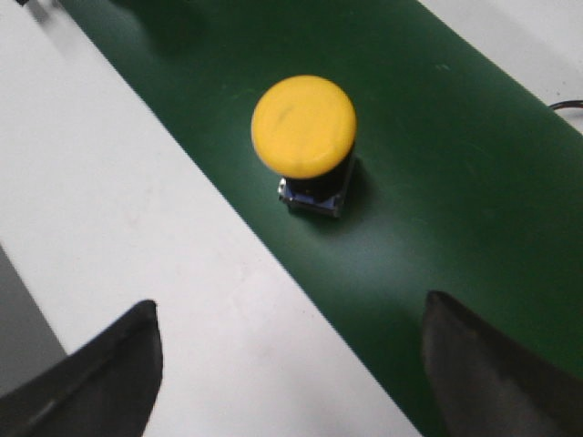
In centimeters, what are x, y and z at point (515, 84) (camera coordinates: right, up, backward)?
(11.1, 6.1, -22.3)

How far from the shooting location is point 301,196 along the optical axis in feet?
0.676

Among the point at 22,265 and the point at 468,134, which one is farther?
the point at 22,265

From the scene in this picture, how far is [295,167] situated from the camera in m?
0.157

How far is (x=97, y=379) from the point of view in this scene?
8.0 centimetres

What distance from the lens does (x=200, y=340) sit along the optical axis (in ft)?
0.953

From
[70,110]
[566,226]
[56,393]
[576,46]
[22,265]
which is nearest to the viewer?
[56,393]

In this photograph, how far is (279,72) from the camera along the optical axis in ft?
0.813

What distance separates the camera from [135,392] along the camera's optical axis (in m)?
0.096

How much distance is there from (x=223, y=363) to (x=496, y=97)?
0.716ft

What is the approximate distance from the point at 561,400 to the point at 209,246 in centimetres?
25.4

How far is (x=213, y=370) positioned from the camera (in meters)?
0.285

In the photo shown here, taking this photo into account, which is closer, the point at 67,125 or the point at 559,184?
the point at 559,184

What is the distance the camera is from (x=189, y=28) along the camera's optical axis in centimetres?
26.4

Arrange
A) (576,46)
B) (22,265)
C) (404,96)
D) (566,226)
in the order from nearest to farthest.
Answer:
(566,226)
(404,96)
(576,46)
(22,265)

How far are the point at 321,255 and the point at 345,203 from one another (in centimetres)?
2.9

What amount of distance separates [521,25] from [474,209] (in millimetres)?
158

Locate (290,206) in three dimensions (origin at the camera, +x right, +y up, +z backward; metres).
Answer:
(0.001, 0.001, -0.226)

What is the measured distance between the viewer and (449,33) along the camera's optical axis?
23.5 centimetres

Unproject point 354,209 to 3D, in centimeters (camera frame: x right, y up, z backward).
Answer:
(3.3, -0.1, -22.3)

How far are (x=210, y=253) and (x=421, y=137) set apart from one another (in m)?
0.156

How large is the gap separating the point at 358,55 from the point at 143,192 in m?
0.176

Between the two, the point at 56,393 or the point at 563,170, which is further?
the point at 563,170
